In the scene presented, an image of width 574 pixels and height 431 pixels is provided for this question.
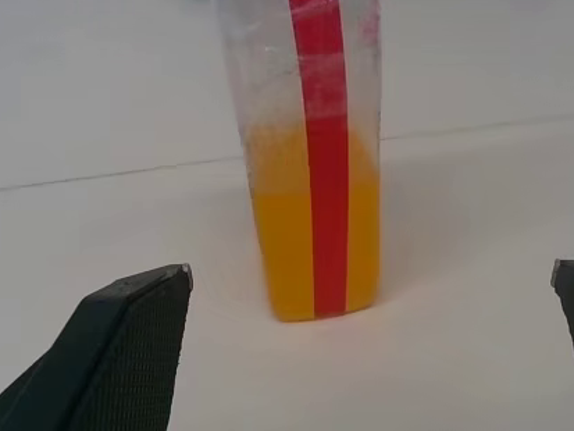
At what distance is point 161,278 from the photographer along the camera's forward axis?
0.295 feet

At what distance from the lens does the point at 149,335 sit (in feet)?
0.266

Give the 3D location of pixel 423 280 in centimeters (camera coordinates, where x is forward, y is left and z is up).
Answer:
(19.6, -5.0, -2.4)

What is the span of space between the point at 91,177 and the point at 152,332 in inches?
8.03

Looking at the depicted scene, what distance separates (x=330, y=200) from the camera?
0.166m

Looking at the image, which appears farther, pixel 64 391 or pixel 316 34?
pixel 316 34

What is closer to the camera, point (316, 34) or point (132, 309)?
point (132, 309)

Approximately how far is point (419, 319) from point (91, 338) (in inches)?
5.22

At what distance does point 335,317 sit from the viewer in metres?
0.186

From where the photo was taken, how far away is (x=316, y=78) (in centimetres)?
14.8

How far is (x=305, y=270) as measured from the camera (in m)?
0.177

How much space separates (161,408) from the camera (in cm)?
8.5

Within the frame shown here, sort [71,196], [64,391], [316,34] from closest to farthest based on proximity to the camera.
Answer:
[64,391]
[316,34]
[71,196]

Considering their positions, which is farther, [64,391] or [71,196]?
[71,196]

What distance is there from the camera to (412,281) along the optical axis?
0.195 meters

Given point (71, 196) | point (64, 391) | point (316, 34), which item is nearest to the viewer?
point (64, 391)

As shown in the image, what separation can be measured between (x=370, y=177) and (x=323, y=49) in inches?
1.61

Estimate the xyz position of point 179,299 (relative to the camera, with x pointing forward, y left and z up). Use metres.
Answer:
(0.096, 0.018, -0.015)

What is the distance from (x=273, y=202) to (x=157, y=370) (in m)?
0.087

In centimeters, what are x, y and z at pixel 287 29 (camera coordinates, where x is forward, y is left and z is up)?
(14.2, 0.0, 4.7)

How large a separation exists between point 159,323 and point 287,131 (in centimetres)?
8.2

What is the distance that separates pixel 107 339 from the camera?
0.070 meters

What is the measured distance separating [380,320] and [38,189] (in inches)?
6.86
